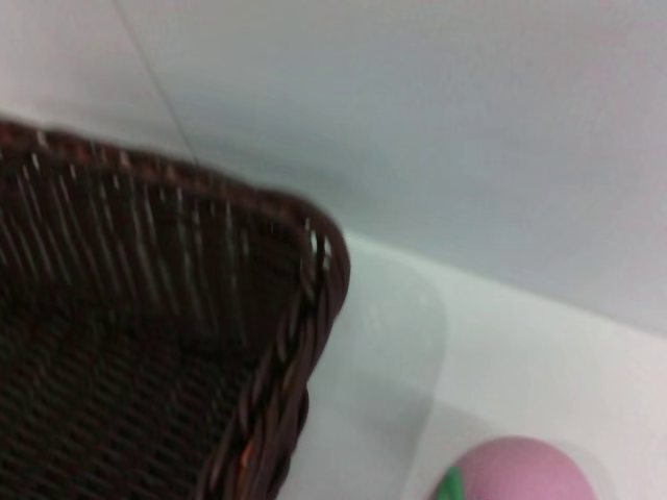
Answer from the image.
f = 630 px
sensor-to-spot at pixel [606, 268] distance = 26.3 cm
the spot at pixel [601, 252] observed depth = 25.6 cm
foreground pick, the spot at pixel [339, 480] vs the spot at pixel [26, 359] = The spot at pixel [339, 480]
distance between the spot at pixel [277, 123] and the spot at pixel [26, 359] = 17.0 cm
